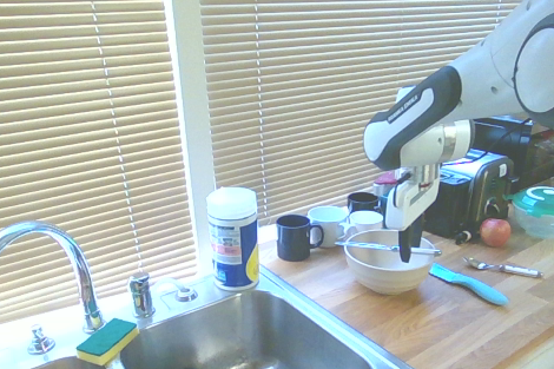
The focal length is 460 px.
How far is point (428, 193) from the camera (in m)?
0.937
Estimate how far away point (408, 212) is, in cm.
86.2
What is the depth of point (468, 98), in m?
0.574
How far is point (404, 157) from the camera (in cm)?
74.7
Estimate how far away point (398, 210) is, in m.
0.843
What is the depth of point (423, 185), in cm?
88.1
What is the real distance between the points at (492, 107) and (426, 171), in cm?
29.3
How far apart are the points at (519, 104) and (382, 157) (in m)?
0.227
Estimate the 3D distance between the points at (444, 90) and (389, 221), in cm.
31.9
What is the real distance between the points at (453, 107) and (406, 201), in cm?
27.2
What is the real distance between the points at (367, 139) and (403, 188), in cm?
14.2
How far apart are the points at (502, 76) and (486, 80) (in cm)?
2.6
